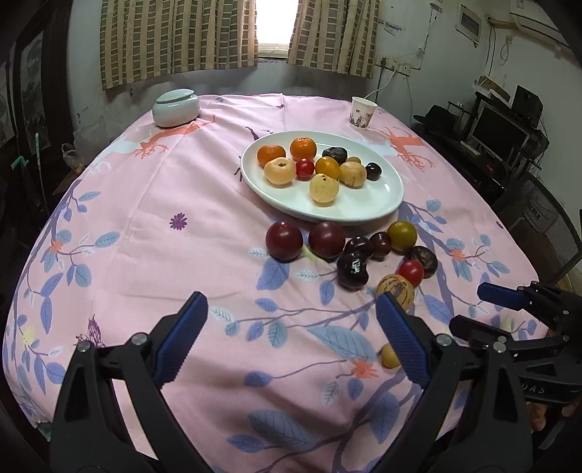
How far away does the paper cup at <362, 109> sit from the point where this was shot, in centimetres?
50.4
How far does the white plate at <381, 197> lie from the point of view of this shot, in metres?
0.331
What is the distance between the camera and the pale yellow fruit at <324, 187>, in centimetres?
28.8
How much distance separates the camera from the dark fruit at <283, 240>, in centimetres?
22.5
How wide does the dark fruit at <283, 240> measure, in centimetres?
3.9
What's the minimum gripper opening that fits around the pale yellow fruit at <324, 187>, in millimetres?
39
